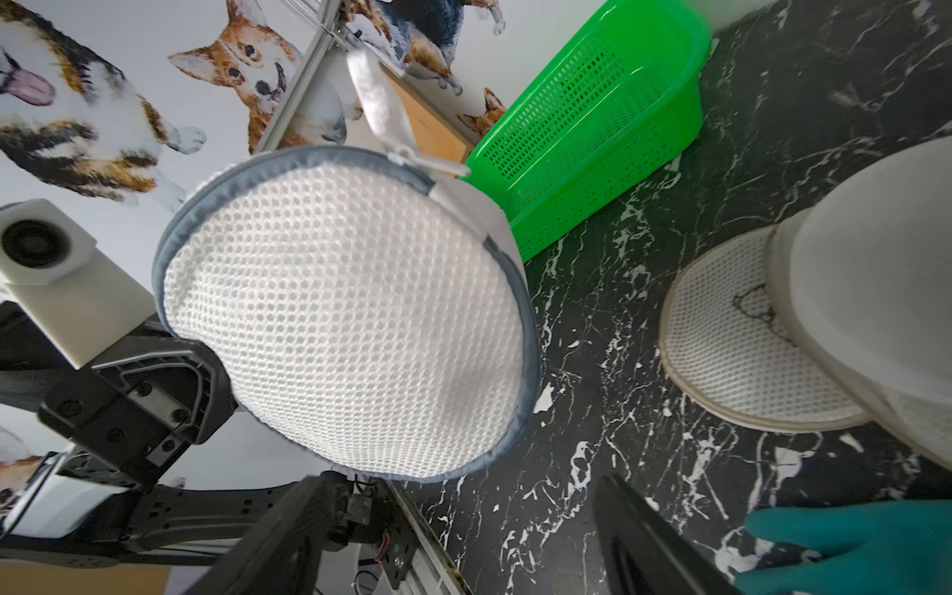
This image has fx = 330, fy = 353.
Operator: How far is the teal glove from the end effector fingertips? Answer in centimeters.
Robot: 24.9
